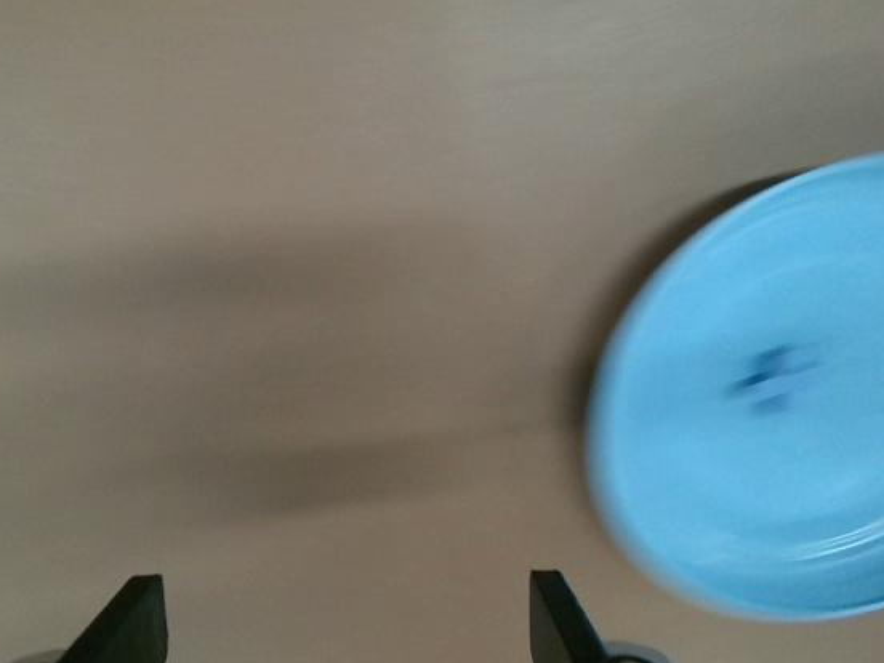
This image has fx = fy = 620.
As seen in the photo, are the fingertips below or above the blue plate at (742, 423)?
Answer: Below.
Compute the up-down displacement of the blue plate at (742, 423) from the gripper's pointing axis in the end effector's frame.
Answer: Up: 20 millimeters.
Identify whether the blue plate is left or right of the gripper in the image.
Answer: Right.
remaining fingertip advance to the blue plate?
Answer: 102 millimeters.
